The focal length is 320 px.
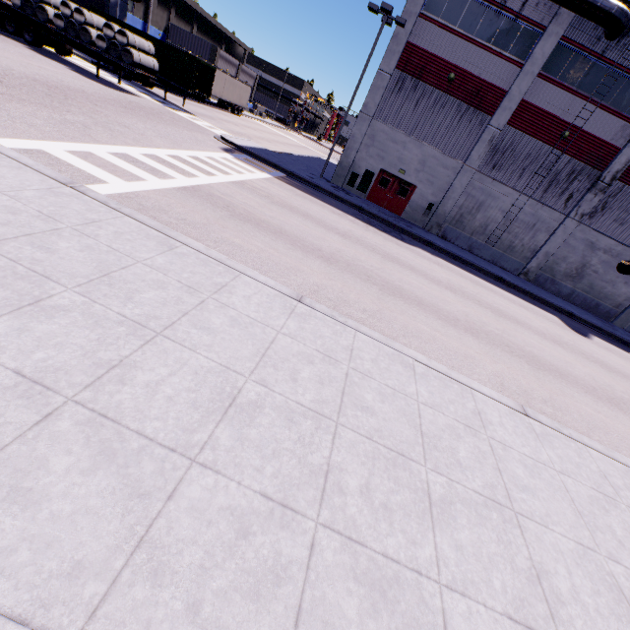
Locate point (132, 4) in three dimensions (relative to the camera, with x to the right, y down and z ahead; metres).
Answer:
(-23.68, -40.27, 40.84)

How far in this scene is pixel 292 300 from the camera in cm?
611

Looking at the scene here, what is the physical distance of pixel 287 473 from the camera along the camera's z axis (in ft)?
10.3

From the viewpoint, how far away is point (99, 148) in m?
9.55

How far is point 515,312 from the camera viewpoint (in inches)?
575

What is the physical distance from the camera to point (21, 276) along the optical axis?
3805 millimetres

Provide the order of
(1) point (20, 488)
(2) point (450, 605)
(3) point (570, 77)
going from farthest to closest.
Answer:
(3) point (570, 77), (2) point (450, 605), (1) point (20, 488)

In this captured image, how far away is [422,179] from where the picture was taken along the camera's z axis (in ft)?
74.7

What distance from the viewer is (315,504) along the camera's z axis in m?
3.00

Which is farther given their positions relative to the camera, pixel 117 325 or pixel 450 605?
pixel 117 325

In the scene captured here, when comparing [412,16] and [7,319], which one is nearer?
[7,319]

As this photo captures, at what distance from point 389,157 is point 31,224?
22623 millimetres

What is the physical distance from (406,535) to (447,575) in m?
0.46

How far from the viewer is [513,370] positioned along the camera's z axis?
860 cm

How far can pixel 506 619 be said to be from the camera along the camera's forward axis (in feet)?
9.36

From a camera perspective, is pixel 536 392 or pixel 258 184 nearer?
pixel 536 392

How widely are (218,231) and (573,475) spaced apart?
872 cm

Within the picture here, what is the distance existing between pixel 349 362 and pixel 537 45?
24.6 meters

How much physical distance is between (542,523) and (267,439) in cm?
372

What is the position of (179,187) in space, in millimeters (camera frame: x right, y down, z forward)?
(-4129, -3889, 9609)

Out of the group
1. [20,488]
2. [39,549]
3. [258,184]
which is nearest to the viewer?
[39,549]

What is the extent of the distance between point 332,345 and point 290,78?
94.2 m

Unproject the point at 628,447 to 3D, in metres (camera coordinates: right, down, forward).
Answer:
(7.57, 3.20, 7.61)
